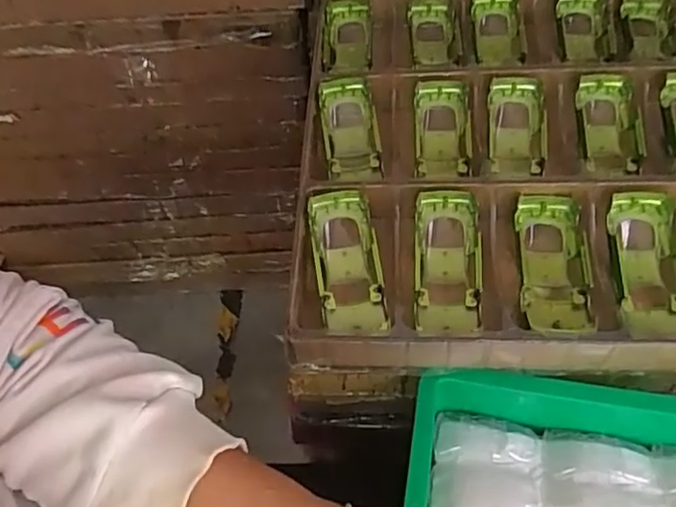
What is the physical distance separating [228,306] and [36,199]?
0.386m

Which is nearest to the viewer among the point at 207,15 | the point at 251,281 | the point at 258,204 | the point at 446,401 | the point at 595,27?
the point at 446,401

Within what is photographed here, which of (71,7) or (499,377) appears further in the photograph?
(71,7)

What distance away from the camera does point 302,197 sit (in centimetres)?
51.8

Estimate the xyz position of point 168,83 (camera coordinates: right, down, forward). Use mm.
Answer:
(-230, -232, 811)

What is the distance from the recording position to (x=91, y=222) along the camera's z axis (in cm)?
104.2

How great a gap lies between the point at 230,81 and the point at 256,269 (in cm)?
41.3

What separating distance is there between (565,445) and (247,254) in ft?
2.417

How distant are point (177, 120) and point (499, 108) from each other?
0.487 m

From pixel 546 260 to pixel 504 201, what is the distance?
0.062 metres

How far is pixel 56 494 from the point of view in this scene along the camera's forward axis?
294 millimetres

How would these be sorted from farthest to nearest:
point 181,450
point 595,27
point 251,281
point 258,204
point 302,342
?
1. point 251,281
2. point 258,204
3. point 595,27
4. point 302,342
5. point 181,450

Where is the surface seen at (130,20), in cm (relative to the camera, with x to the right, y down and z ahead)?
(-25.7, -28.8, 73.8)

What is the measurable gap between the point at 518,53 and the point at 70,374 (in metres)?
0.580

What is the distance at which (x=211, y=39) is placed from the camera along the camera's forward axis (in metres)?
0.759

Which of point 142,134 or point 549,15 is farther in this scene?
point 142,134

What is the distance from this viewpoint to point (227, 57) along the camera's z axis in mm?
781

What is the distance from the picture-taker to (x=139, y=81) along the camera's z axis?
0.811 metres

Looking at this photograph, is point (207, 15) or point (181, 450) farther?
point (207, 15)

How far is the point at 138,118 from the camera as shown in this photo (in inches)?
34.51

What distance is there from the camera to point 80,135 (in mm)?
908

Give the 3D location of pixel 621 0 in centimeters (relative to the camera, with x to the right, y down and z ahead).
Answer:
(32.2, -28.7, 67.8)

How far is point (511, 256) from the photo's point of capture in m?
0.514
